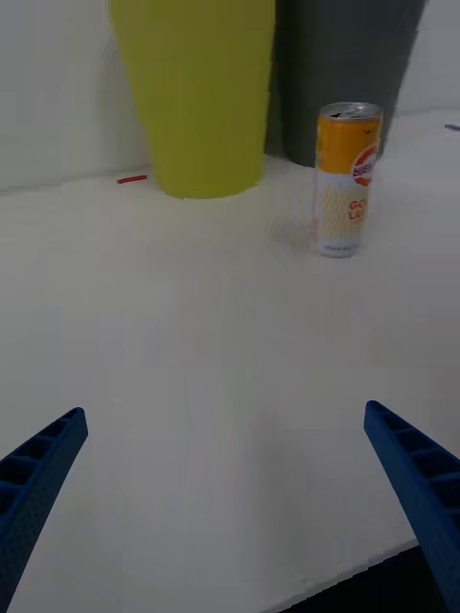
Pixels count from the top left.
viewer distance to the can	32.6 centimeters.
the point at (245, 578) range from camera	18.3 centimeters.
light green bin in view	Yes.
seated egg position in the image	No seated egg in view.
